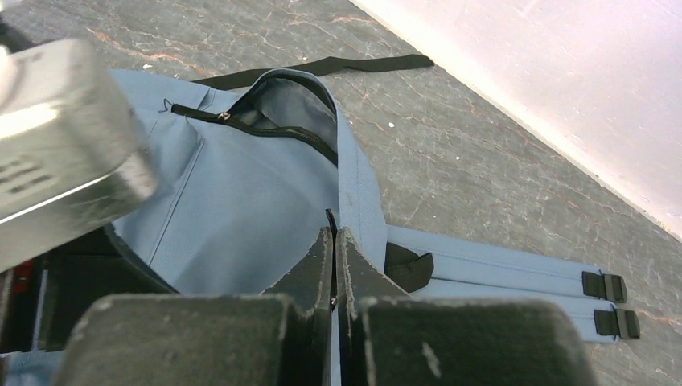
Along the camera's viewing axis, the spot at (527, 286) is 374 mm out.
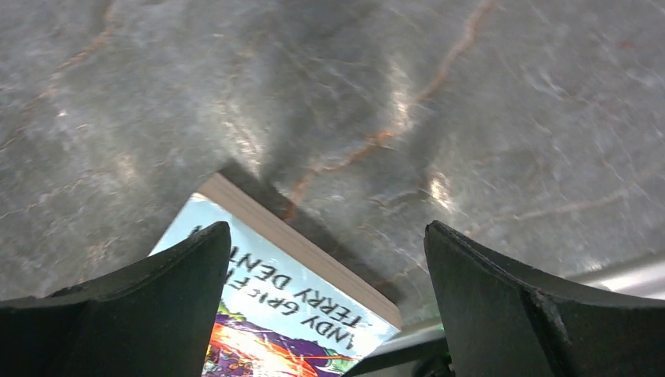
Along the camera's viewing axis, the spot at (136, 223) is 192 mm out.
